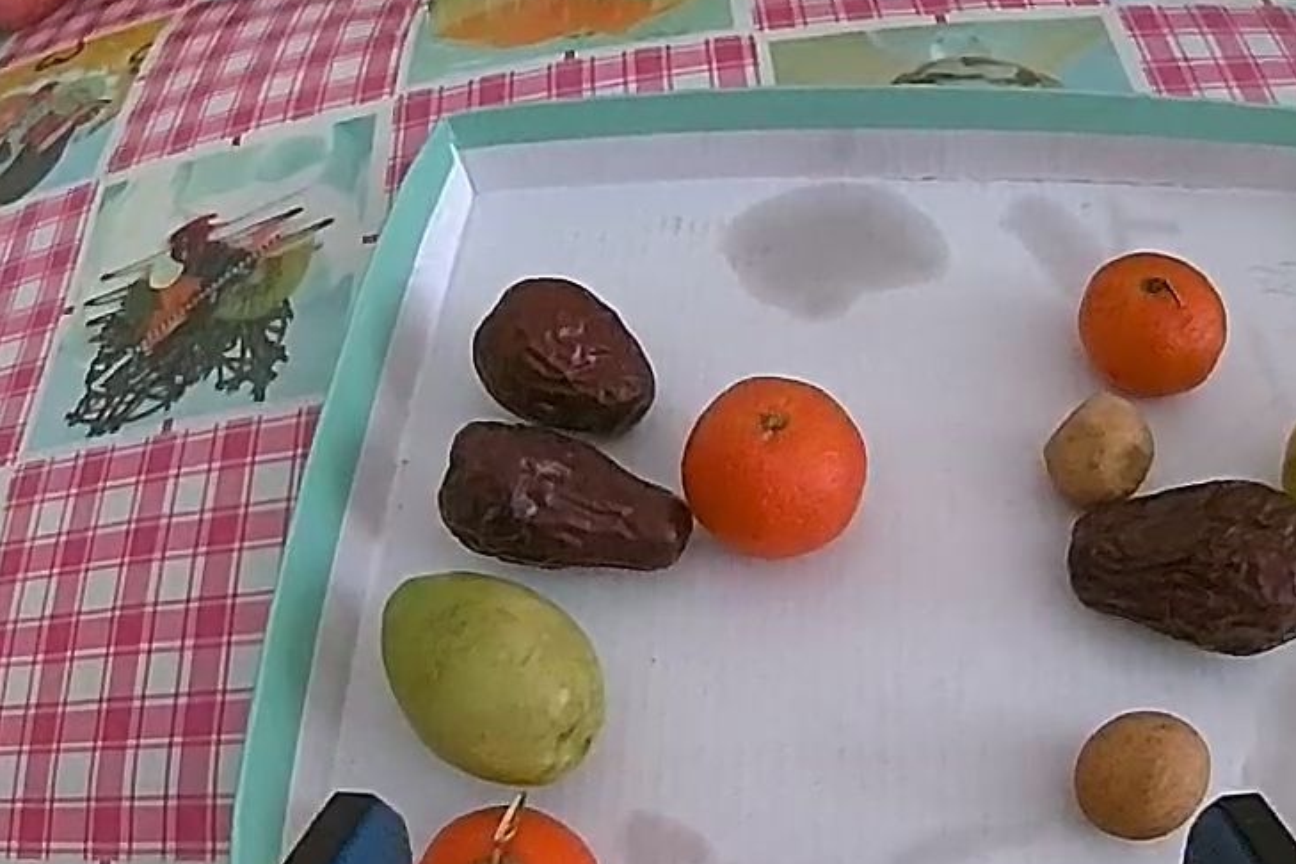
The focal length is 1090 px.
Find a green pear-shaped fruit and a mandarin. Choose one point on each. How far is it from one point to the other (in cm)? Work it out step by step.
Green pear-shaped fruit: pixel (495, 674), depth ~ 19.9 cm
Mandarin: pixel (774, 470), depth ~ 22.5 cm
Offset in the image plane ~ 6.5 cm
Depth offset = 22.5 - 19.9 = 2.6 cm
Straight-line distance = sqrt(offset in the image plane**2 + depth offset**2) = sqrt(6.5**2 + 2.6**2) = 7.0 cm
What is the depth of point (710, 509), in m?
0.23
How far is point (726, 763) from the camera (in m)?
0.23
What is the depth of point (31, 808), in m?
0.23
